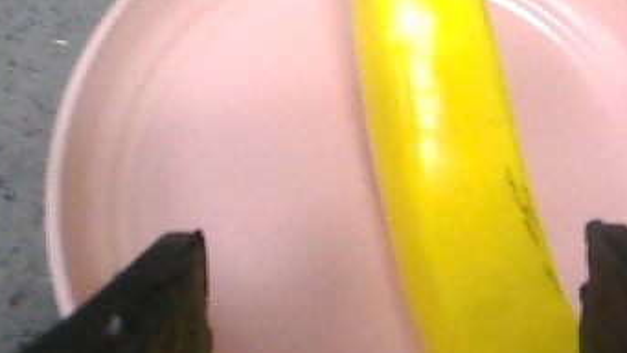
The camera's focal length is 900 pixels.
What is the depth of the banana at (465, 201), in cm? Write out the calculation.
Physical size ≈ 3.8 cm
Endpoints: (386, 223), (530, 184)
Apparent size = √((530 − 386)² + (223 − 184)²) = 149 px
Depth = focal length × physical size / apparent size = 900 × 3.8 / 149 = 23.0 cm
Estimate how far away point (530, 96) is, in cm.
29.2
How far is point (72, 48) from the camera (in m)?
0.265
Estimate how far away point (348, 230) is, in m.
0.261
